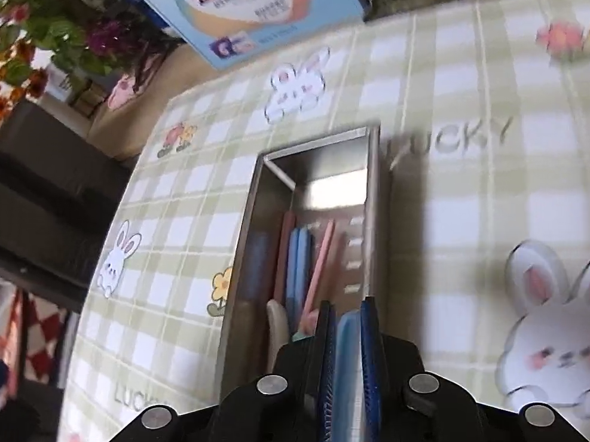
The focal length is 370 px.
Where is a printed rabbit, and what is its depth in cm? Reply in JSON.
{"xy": [565, 350], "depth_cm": 15.5}
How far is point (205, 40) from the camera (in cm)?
48.2
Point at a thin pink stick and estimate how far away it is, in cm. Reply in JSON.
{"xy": [329, 229], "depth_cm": 24.2}
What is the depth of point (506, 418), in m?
0.07
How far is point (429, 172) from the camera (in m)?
0.24
